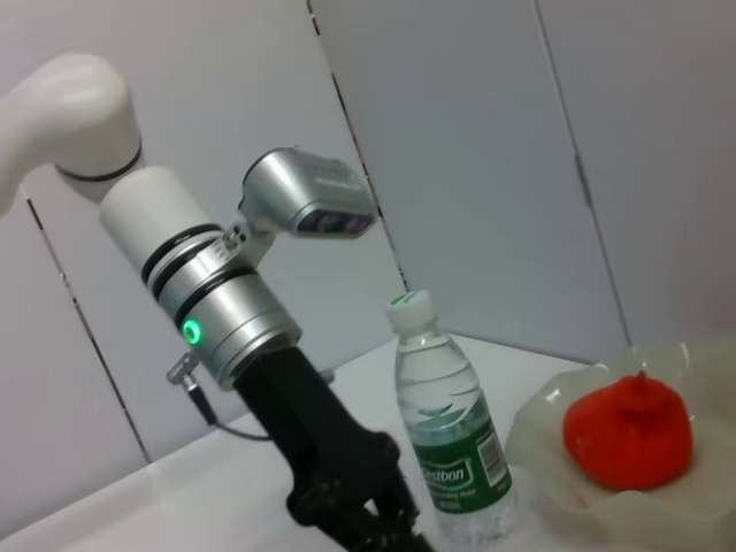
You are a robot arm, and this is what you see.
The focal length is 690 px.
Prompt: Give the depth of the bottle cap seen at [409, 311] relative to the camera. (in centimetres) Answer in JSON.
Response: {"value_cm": 45.8}

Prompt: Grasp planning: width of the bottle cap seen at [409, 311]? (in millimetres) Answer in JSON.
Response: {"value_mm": 30}

